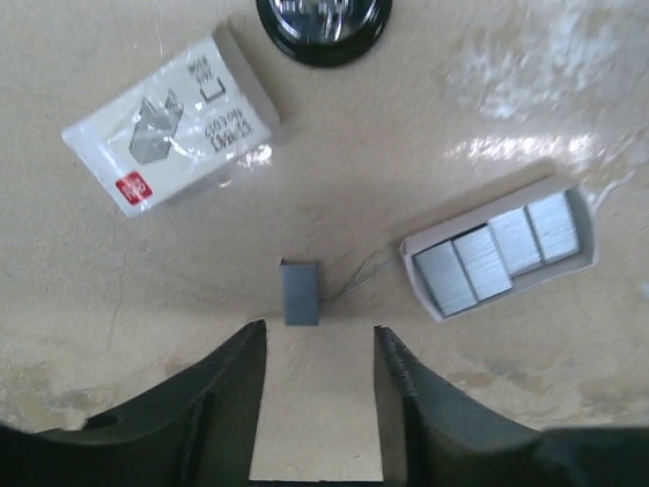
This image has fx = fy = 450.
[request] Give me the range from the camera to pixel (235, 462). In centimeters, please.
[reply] The depth is 9.6 cm.
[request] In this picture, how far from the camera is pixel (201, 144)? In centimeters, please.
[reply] It's 13.0 cm away.
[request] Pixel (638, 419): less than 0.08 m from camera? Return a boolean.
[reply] False
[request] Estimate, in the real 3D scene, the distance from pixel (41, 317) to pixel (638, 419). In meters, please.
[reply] roughly 0.254 m
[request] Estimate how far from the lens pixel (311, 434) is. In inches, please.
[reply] Pixel (311, 434) sits about 8.0 in away.
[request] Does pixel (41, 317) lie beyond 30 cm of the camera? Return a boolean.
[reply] False
